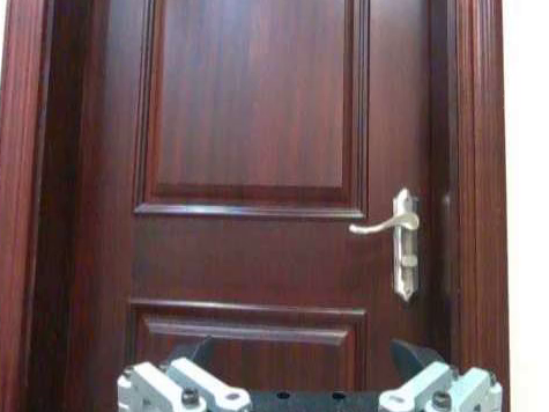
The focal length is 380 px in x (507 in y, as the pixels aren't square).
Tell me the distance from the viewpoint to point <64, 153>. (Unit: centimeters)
The depth is 70.4 centimeters.
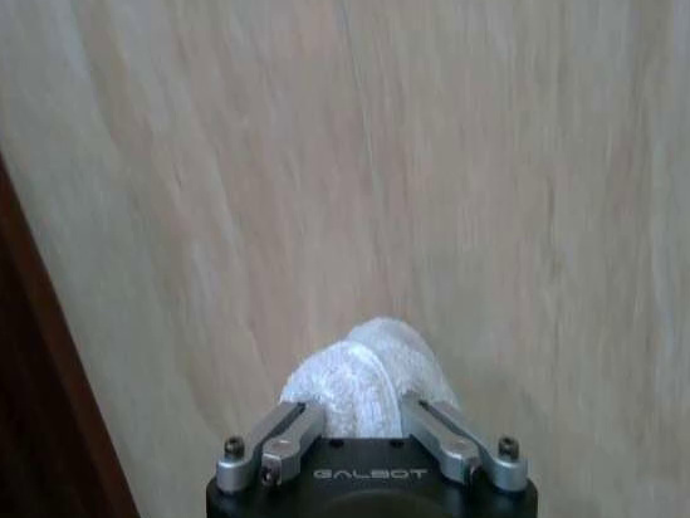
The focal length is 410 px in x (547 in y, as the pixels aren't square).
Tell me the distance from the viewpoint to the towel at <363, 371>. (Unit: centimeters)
The depth is 17.2 centimeters.
